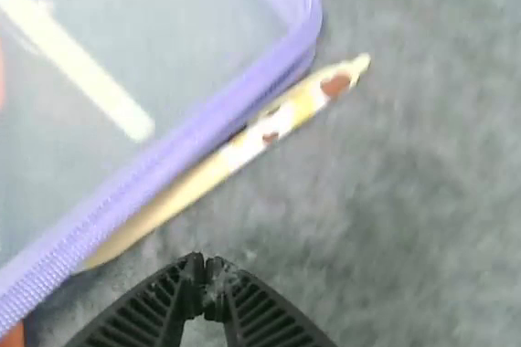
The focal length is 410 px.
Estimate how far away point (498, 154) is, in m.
0.18
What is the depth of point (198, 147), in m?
0.14
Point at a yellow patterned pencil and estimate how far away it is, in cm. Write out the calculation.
Location: (238, 152)
Edge pixels: (84, 264), (367, 54)
Apparent size = √((367 − 84)² + (264 − 54)²) = 352 px
Real size ≈ 14.9 cm
Distance from the camera = focal length × real size ÷ apparent size = 410 × 14.9 ÷ 352 = 17.4 cm
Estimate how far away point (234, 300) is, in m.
0.11
